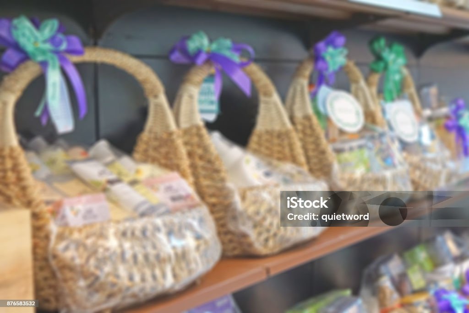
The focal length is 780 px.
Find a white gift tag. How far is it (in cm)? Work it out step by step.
Pixel: (208, 100)
Edge pixels: (208, 76), (209, 121)
Size in the image = √((209 − 208)² + (121 − 76)²) = 45 px
True size ≈ 8.2 cm
Distance from the camera = focal length × true size ÷ size in the image = 780 × 8.2 ÷ 45 = 142.1 cm
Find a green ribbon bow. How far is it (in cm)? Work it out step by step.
Pixel: (42, 53)
Edge pixels: (27, 18), (58, 109)
Size in the image = √((58 − 27)² + (109 − 18)²) = 96 px
True size ≈ 13.9 cm
Distance from the camera = focal length × true size ÷ size in the image = 780 × 13.9 ÷ 96 = 112.9 cm
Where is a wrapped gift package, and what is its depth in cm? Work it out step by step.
Pixel: (344, 129)
Edge pixels: (306, 60), (377, 190)
Size in the image = √((377 − 306)² + (190 − 60)²) = 148 px
True size ≈ 28.9 cm
Distance from the camera = focal length × true size ÷ size in the image = 780 × 28.9 ÷ 148 = 152.3 cm
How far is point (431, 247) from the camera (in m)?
2.02
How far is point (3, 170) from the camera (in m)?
1.07
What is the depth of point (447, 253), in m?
2.00
